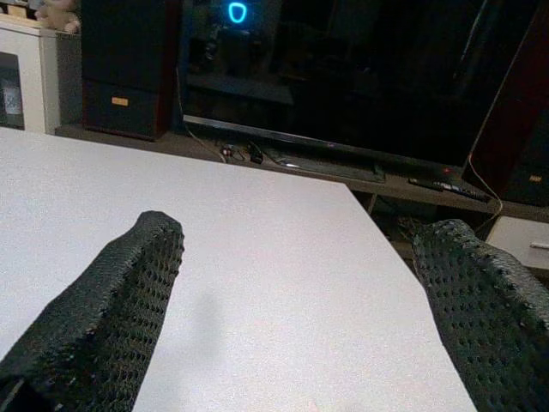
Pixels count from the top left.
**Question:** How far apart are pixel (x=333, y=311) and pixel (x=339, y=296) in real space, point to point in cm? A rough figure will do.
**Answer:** 3 cm.

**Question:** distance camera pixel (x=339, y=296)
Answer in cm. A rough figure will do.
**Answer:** 38 cm.

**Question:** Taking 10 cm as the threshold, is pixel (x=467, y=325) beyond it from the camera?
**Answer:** No.

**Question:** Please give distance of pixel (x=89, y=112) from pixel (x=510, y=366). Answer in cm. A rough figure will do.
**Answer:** 120 cm.

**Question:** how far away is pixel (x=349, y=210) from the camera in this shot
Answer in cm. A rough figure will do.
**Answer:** 64 cm.

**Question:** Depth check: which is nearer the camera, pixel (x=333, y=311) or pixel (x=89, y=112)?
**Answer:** Pixel (x=333, y=311).

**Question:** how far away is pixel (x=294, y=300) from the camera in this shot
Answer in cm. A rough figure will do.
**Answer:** 36 cm.

